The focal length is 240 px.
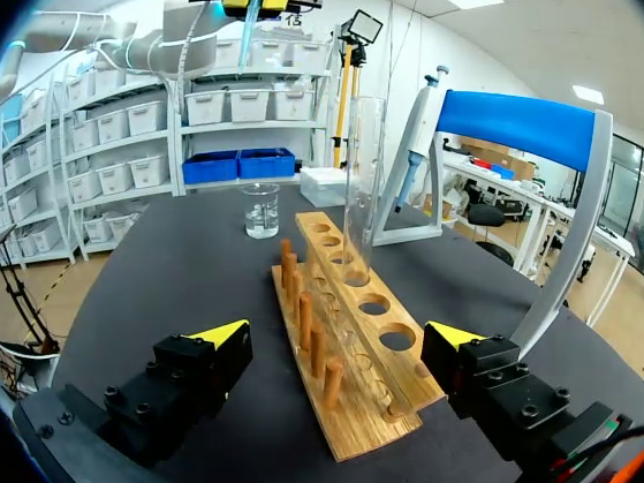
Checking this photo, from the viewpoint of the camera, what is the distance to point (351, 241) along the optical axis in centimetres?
16.2

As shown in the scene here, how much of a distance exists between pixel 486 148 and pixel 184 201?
133.83 inches

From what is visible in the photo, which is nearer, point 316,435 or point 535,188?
point 316,435

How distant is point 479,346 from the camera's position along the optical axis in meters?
0.064

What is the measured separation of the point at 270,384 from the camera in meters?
0.178

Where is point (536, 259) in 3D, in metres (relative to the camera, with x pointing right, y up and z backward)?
(2.223, -0.202, -1.796)

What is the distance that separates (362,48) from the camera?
57.21 inches

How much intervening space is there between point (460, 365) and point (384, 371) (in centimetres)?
5.2

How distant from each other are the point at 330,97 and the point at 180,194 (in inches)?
52.73

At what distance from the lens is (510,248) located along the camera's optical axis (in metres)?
1.703

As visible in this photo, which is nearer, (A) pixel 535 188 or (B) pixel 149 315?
(B) pixel 149 315

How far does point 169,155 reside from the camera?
1447mm

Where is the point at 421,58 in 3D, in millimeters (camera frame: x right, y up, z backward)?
(1134, 2191, -2104)

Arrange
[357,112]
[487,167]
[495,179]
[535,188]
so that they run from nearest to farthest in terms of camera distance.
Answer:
1. [357,112]
2. [535,188]
3. [495,179]
4. [487,167]

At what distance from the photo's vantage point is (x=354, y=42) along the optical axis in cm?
128.6

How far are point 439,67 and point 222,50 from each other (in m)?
1.678

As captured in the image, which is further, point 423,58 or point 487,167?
point 423,58

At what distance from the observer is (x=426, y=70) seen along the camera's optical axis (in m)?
2.204

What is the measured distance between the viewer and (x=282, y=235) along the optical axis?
422mm

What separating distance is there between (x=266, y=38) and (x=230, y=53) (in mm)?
673

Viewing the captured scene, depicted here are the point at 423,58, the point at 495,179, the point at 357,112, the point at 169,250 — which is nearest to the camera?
the point at 357,112

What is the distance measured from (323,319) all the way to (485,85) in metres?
4.139

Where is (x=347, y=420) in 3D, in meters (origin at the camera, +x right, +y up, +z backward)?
(0.016, -0.128, -0.139)
